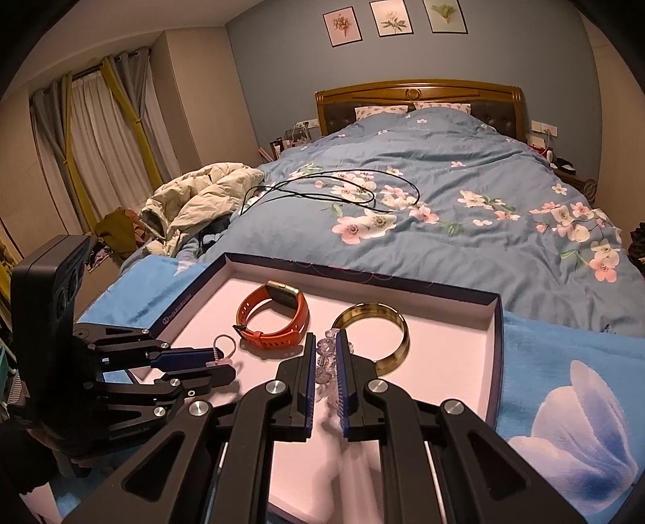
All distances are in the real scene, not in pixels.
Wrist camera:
How far is the spot at (459, 421) from the spot at (242, 223)?
=> 0.57 meters
Estimate how far from the lens the spot at (444, 104) is.
=> 1.34 meters
What is the depth value of the spot at (396, 262)?
=> 0.41 meters
Find the distance between the spot at (126, 184) and the camera.
=> 1.74 meters
Give an estimate of the distance between the spot at (126, 184) and the spot at (396, 262).
=> 2.63 meters
Say whether the spot at (242, 223) is located less than 0.8 meters from the camera that shot this. Answer yes or no.
=> yes
